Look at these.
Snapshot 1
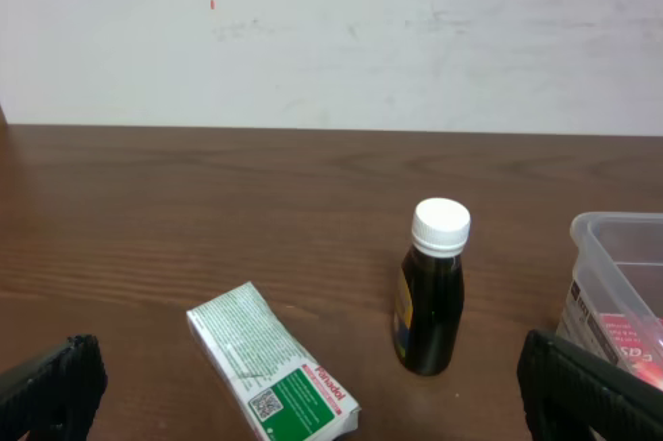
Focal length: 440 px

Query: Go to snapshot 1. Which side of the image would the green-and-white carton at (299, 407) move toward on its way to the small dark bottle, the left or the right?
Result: Right
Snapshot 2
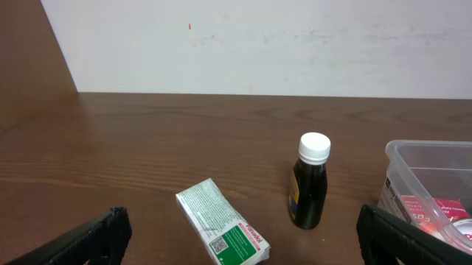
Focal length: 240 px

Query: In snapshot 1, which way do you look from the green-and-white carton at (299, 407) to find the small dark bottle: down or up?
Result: Up
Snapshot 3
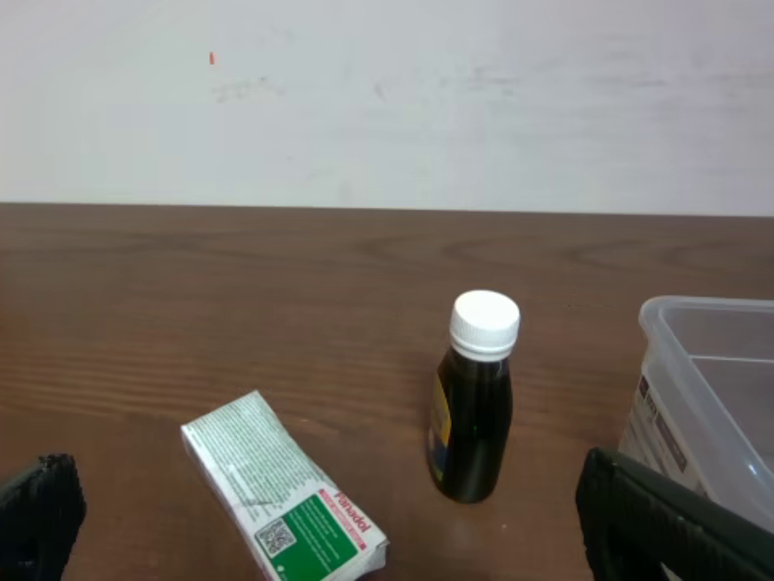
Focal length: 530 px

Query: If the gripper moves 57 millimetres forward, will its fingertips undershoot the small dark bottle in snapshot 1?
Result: Yes
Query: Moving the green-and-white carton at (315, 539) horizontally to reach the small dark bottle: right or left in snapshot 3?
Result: Right
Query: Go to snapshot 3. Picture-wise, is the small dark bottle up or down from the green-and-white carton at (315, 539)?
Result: Up
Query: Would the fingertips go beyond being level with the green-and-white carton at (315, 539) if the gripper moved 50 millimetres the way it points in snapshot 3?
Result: No
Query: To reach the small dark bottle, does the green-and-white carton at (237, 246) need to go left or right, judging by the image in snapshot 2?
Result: Right
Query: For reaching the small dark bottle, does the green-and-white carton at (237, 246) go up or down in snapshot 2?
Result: Up
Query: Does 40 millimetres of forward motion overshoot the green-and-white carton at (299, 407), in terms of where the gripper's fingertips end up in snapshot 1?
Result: No
